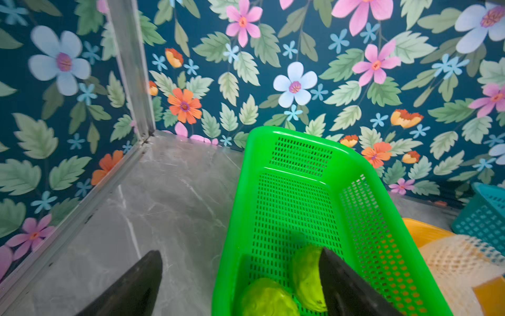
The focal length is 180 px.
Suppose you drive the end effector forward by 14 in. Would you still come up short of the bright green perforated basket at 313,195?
No.
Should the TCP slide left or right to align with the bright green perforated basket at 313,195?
Right for the bright green perforated basket at 313,195.
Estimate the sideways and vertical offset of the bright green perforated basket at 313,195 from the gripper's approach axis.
Move 6.2 in to the right and 6.5 in down.
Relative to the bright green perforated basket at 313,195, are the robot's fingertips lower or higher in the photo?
In the photo, the robot's fingertips appear lower than the bright green perforated basket at 313,195.
